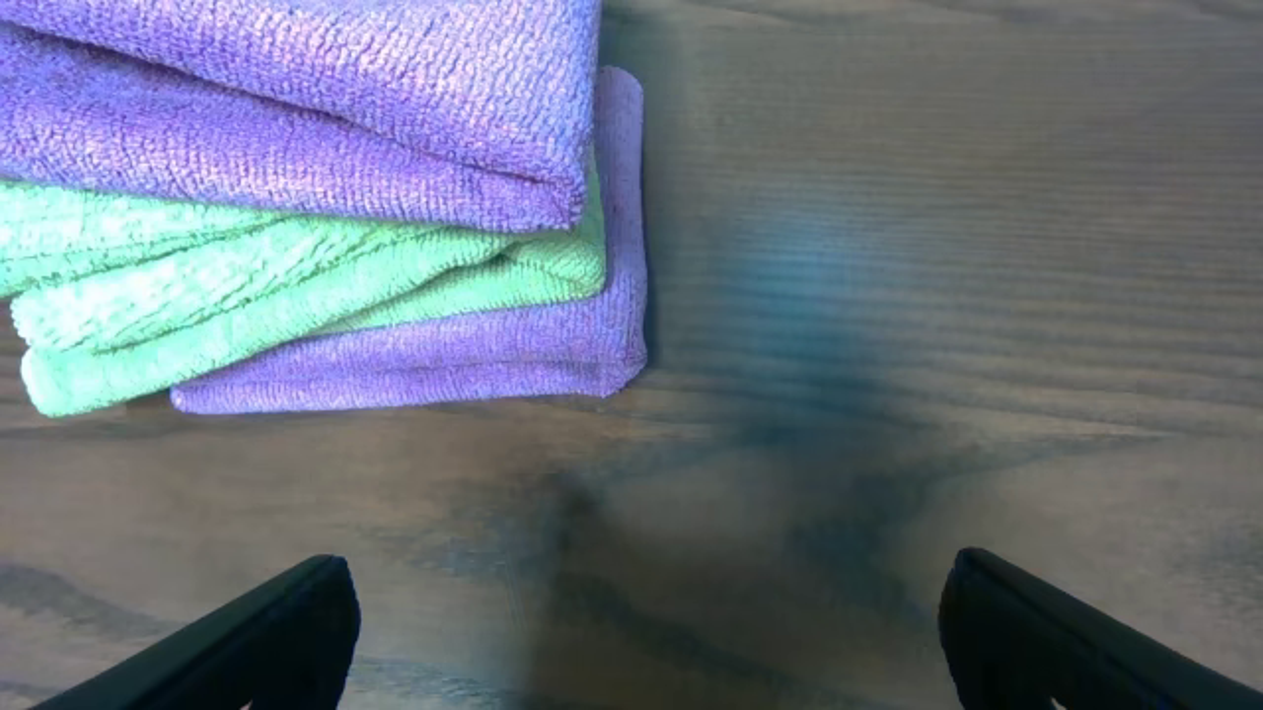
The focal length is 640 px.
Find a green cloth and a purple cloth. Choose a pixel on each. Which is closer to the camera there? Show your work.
Green cloth: pixel (257, 277), depth ≈ 15.2 cm
Purple cloth: pixel (397, 109), depth ≈ 11.9 cm
Depths: 11.9 < 15.2
Closer to the camera: purple cloth
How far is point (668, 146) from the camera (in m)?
0.24
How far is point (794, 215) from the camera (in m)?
0.22
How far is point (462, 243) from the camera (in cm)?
15.1
